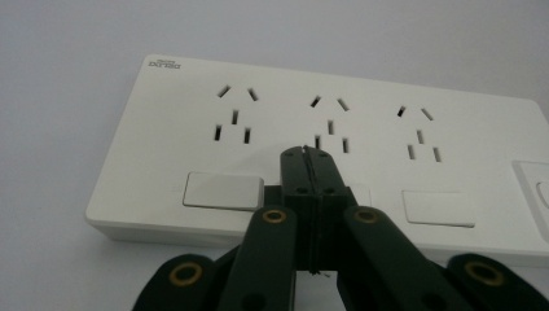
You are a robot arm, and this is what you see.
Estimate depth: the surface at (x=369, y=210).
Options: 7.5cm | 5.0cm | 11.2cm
7.5cm
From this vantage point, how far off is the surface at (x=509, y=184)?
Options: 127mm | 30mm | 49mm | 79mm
127mm
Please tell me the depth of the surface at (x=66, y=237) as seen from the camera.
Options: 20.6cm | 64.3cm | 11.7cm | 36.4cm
11.7cm
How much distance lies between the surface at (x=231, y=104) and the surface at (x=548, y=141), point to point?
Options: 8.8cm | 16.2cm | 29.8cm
16.2cm
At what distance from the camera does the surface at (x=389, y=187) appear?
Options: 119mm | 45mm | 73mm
119mm
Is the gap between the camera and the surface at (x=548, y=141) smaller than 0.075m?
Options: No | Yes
No
